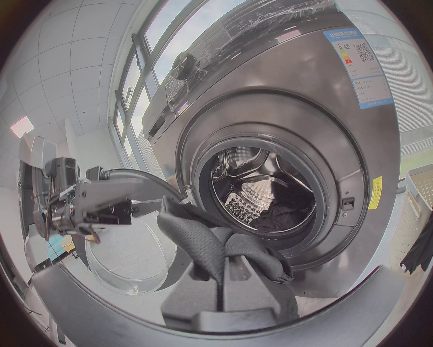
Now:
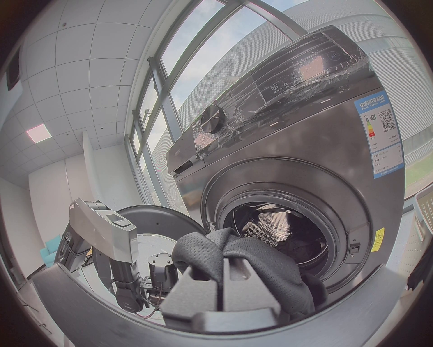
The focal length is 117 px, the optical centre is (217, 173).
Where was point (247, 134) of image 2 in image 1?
[215, 71]
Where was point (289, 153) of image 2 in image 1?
[259, 83]
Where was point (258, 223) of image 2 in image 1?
[241, 193]
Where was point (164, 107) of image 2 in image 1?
[147, 84]
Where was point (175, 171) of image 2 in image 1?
[150, 133]
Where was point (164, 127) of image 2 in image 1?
[147, 105]
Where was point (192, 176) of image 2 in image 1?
[165, 133]
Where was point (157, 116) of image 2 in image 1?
[140, 93]
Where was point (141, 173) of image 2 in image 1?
[127, 158]
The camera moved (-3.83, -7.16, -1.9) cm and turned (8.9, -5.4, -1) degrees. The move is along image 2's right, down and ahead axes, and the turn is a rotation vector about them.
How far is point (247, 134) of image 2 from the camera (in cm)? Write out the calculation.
Match in image 1: (215, 71)
Lens distortion: too large to triangulate
Depth by eye ≈ 19.7 cm
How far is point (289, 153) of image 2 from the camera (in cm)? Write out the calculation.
Match in image 1: (259, 83)
Lens distortion: too large to triangulate
Depth by eye ≈ 16.4 cm
